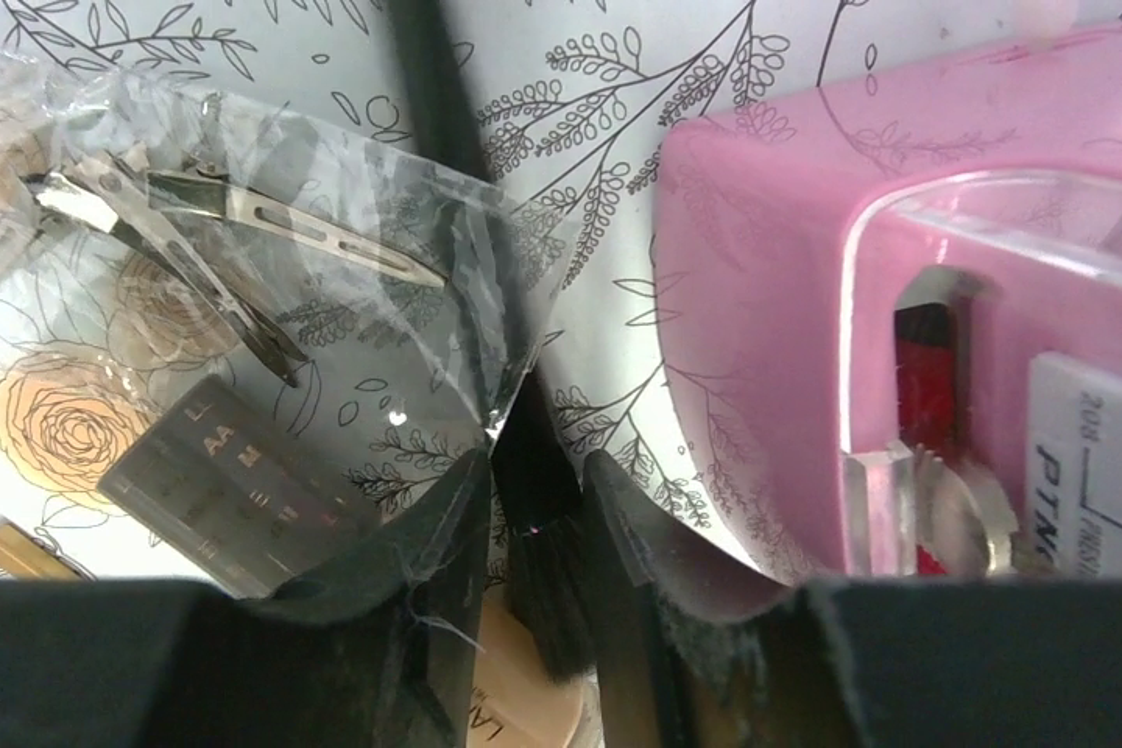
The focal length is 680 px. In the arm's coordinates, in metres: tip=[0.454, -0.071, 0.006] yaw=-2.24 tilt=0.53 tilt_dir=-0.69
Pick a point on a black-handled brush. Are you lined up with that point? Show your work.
Black-handled brush: pixel (530, 466)
Going straight down, the gripper lands at: (535, 464)
Error right in the picture ~ -0.001 m
Error up in the picture ~ 0.000 m
Picture right, in the arm's axes = (cos(yaw), sin(yaw)) = (cos(-2.24), sin(-2.24)) = (-0.620, -0.784)
Picture up, in the arm's axes = (-sin(yaw), cos(yaw)) = (0.784, -0.620)
Move = error right * picture right + error up * picture up = -0.001 * (-0.620, -0.784) + 0.000 * (0.784, -0.620) = (0.001, 0.001) m
New position = tip + move = (0.454, -0.071) + (0.001, 0.001) = (0.455, -0.070) m
Distance to move = sqrt(0.001**2 + 0.001**2) = 0.001 m
Lined up (within 0.02 m)? 0.001 < 0.02, so yes
